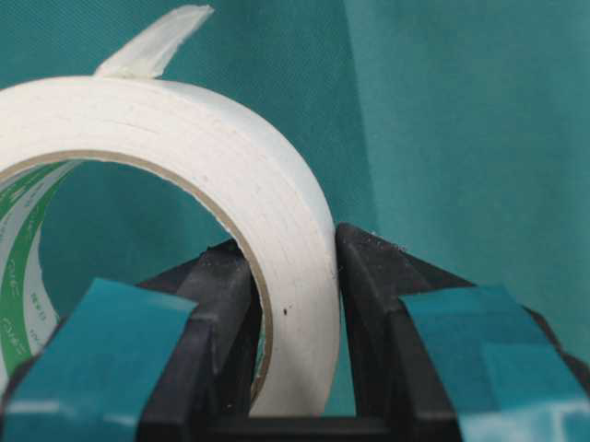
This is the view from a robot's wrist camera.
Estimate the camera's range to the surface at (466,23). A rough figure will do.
The depth is 22 centimeters.
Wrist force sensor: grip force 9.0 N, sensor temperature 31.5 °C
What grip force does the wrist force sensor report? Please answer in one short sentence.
The reported grip force is 9.0 N.
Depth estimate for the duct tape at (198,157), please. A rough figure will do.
12 centimeters from the camera.
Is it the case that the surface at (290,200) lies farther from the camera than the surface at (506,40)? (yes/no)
No
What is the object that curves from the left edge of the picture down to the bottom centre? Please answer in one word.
Tape
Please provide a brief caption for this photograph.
Robotic gripper above a teal surface
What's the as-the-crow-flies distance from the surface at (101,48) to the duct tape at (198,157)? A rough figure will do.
About 12 centimeters, straight-line.
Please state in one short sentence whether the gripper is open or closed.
The gripper is closed around an object.
